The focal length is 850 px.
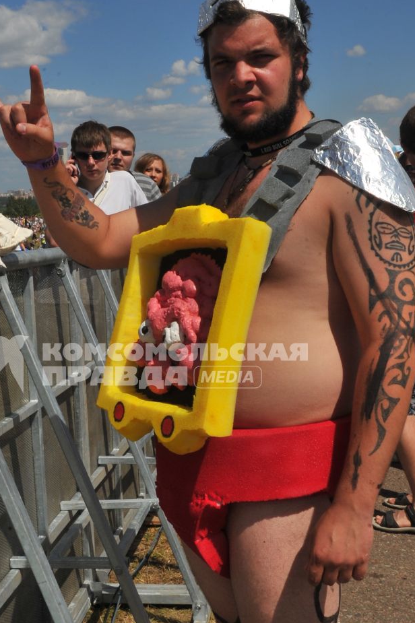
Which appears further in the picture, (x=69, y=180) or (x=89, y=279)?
(x=89, y=279)

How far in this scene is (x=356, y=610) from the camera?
13.5ft

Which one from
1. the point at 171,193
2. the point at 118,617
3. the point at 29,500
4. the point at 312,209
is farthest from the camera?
the point at 118,617

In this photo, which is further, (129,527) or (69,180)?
(129,527)

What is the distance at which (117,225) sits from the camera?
8.32ft

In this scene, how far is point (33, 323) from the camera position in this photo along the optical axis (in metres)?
3.36

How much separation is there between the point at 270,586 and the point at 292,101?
1.24m

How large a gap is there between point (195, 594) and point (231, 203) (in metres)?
2.25

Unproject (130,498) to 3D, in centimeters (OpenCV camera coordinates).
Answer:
(-46, 113, 507)

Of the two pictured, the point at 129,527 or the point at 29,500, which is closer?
the point at 29,500

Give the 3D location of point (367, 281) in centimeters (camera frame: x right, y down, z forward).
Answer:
(37, -7, 201)

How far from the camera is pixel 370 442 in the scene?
2030 mm

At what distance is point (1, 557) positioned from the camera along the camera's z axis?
2.91 metres

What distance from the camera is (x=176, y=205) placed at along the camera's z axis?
2.52 m

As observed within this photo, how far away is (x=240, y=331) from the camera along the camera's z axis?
1937 mm

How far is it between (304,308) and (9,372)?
1400 mm

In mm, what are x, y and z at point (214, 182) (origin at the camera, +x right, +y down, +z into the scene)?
(17, -361, 2434)

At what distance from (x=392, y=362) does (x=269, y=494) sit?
17.1 inches

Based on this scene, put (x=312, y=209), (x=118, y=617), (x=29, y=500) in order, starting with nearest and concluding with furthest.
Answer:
(x=312, y=209)
(x=29, y=500)
(x=118, y=617)

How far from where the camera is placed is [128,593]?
2.89 metres

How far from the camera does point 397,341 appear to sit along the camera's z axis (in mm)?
2014

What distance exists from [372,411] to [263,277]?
412 millimetres

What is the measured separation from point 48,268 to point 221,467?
1.77m
